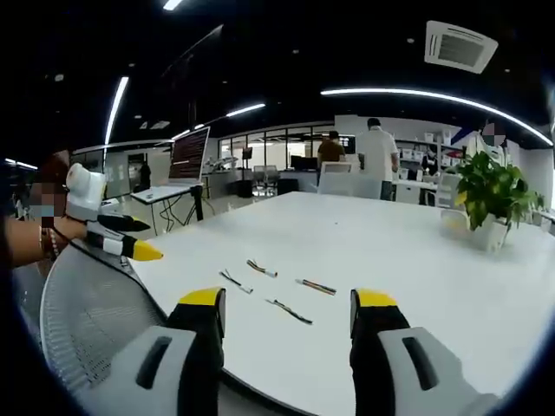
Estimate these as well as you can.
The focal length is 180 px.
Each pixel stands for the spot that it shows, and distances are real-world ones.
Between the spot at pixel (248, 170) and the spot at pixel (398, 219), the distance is 19 feet.
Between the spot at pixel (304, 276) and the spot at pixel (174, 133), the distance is 23 feet.
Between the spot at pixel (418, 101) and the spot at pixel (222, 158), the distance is 21 feet.
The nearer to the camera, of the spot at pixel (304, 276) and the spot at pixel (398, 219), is the spot at pixel (304, 276).
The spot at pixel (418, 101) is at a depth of 11 feet.
